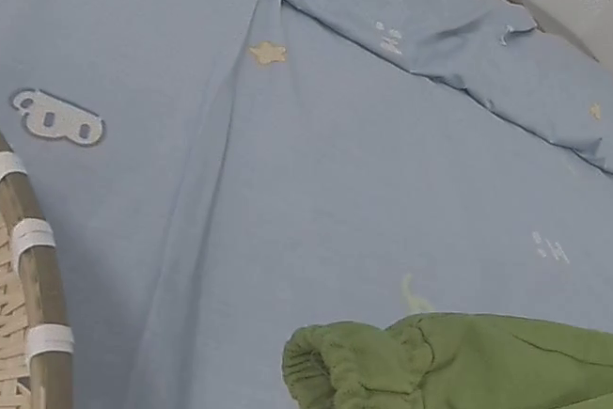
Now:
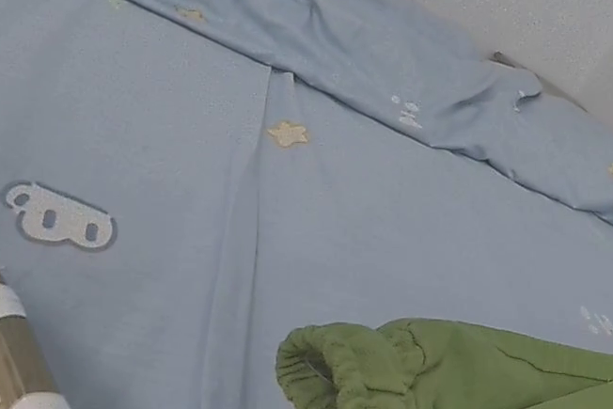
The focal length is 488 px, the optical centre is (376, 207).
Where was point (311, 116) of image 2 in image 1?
[294, 37]
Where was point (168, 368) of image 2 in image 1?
[140, 241]
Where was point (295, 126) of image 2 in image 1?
[276, 46]
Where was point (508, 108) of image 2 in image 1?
[493, 41]
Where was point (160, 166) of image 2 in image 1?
[147, 78]
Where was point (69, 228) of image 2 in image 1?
[65, 127]
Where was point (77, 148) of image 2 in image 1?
[75, 60]
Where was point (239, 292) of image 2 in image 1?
[205, 186]
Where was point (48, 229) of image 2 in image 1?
[48, 128]
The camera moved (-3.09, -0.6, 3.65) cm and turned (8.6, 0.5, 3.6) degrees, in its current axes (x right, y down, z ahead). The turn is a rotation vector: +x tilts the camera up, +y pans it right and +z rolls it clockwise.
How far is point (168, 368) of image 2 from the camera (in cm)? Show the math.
In image 1: (140, 241)
Lens distortion: too large to triangulate
Estimated depth ~ 16.6 cm
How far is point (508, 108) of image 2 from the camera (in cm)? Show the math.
In image 1: (493, 41)
Lens distortion: too large to triangulate
Estimated depth ~ 60.2 cm
